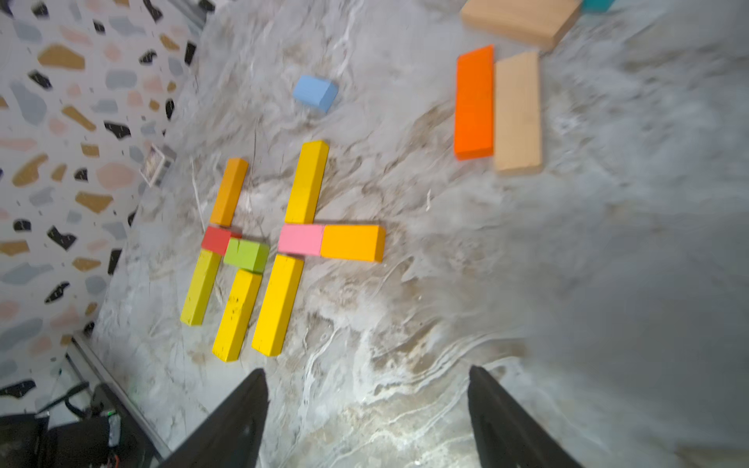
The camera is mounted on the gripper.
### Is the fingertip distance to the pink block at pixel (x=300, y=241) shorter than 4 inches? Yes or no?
No

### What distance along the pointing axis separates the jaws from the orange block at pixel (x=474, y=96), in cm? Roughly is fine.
About 17 centimetres

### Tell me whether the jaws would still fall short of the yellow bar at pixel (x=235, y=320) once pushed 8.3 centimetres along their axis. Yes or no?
Yes

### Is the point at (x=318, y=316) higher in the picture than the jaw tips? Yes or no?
Yes

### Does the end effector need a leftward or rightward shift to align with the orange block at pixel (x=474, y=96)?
Right

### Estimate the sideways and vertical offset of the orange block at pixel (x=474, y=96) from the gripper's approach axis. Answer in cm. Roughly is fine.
Right 8 centimetres, up 8 centimetres

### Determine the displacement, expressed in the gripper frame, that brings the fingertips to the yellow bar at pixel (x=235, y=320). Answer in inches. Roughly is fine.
Left 6 inches, down 5 inches, forward 6 inches

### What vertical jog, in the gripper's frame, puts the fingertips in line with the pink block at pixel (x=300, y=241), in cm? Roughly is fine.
Down 4 centimetres

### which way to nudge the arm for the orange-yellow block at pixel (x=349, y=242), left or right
Left

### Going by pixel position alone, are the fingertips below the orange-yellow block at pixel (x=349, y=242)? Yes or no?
Yes

